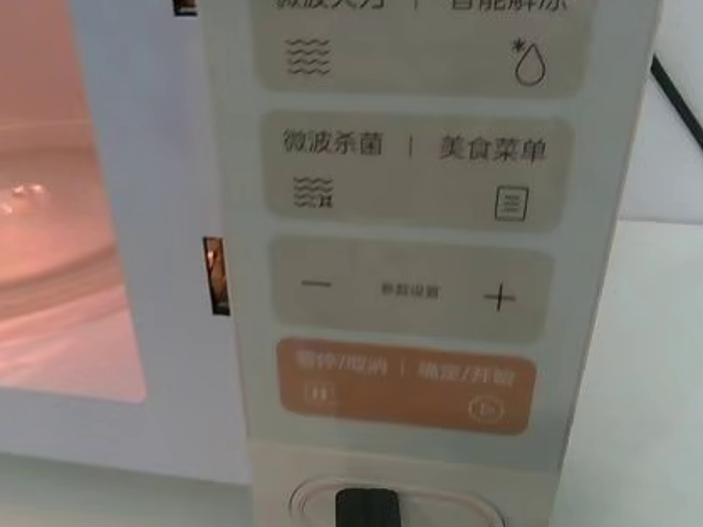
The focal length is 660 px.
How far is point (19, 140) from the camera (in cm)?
42.8
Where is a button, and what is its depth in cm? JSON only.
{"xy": [448, 524], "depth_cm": 17.9}
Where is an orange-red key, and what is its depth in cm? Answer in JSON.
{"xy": [405, 388], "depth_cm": 15.7}
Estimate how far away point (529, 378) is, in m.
0.150
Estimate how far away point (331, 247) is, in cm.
14.1
